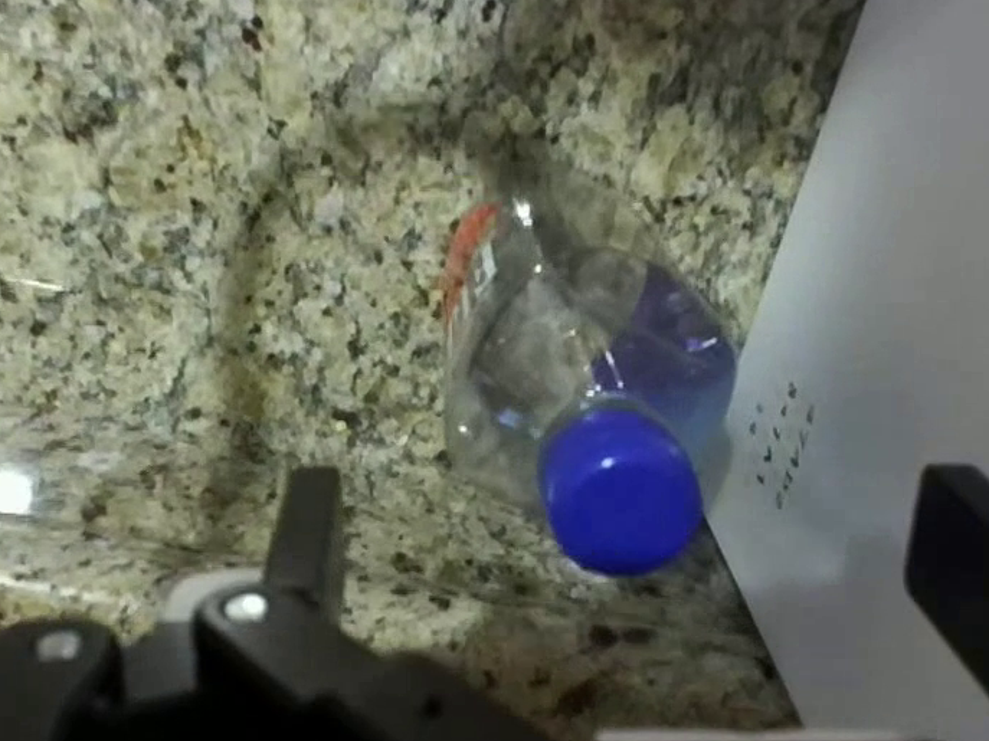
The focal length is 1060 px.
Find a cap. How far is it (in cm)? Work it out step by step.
Position in the image: (619, 487)
Opposite edges: (592, 410), (645, 571)
Span in the image = sqrt((645 - 592)^2 + (571 - 410)^2) = 169 px
Actual span: about 3.4 cm
Distance = focal length * actual span / span in the image = 1060 * 3.4 / 169 = 21.3 cm
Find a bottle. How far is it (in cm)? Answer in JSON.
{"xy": [593, 353], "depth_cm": 23.2}
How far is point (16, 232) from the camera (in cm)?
36.2
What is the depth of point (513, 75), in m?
0.342
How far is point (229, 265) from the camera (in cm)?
36.5
